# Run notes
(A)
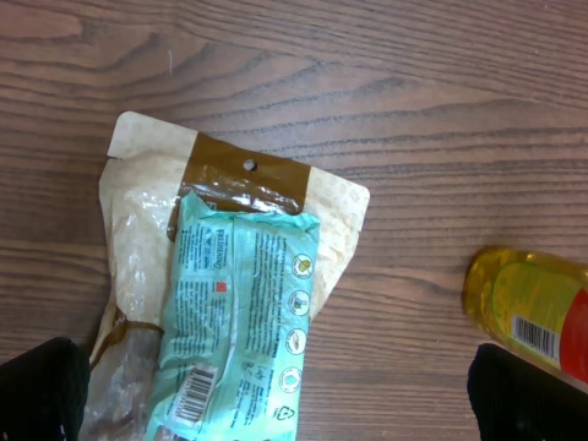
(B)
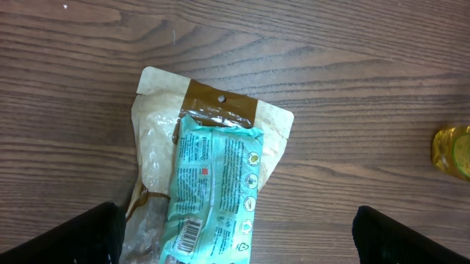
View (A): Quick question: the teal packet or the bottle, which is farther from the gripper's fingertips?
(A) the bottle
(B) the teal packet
(A)
